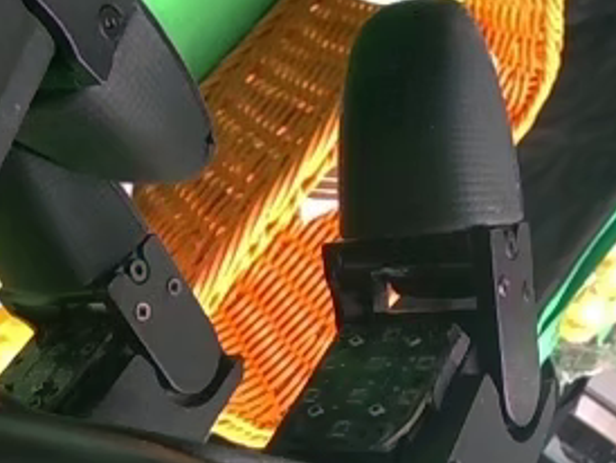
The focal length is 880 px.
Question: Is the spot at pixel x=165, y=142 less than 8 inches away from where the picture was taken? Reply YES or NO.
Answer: YES

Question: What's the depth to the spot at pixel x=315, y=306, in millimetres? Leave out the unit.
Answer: 522

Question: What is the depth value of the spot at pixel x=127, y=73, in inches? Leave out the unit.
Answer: 3.6

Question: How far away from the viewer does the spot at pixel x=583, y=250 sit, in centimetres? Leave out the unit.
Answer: 94.2

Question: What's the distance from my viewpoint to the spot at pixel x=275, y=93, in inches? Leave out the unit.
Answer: 15.8

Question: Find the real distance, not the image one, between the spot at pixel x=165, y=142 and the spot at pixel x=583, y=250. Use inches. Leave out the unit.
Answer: 35.5

